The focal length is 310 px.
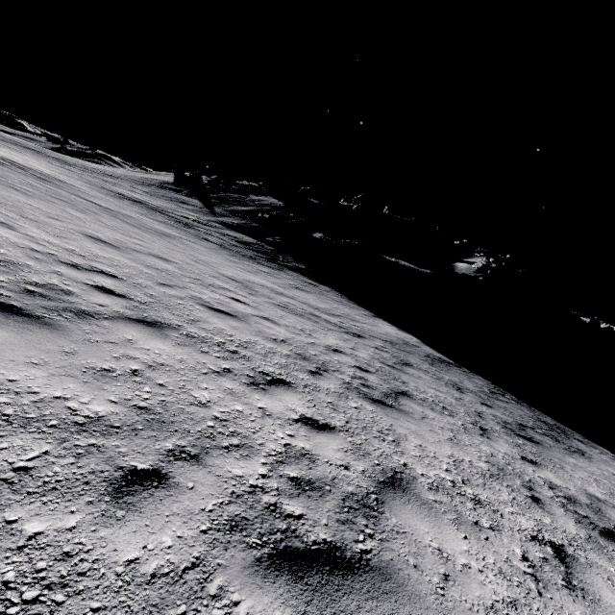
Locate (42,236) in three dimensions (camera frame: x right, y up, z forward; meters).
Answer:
(-5.50, 1.47, 6.39)

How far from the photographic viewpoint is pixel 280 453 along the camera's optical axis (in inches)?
124

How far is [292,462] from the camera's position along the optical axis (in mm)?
3102

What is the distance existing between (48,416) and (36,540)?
1000mm

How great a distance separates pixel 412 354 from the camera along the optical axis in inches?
558

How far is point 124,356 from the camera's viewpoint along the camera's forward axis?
3566 mm

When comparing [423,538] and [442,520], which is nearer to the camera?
[423,538]

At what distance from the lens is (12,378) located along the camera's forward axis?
250 cm

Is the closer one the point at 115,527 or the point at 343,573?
the point at 115,527

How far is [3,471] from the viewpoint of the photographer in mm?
1798

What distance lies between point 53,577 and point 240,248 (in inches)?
848

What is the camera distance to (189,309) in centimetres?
636

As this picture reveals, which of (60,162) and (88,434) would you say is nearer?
(88,434)

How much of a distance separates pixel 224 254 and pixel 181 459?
1645cm

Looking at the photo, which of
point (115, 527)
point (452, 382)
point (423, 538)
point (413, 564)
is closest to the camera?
point (115, 527)

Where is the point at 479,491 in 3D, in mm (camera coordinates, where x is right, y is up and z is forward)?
(2452, -2616, 4371)

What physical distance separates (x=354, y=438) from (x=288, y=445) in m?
1.22

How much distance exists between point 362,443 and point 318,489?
1.45m

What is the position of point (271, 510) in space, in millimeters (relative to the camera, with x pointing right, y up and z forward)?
(-282, -1590, 2406)

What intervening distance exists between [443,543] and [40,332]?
459 cm

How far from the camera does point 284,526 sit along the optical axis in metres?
2.32

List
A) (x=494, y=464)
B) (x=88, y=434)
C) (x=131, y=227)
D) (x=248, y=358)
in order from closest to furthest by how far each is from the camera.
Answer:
(x=88, y=434) → (x=248, y=358) → (x=494, y=464) → (x=131, y=227)

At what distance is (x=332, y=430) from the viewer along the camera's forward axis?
13.6ft
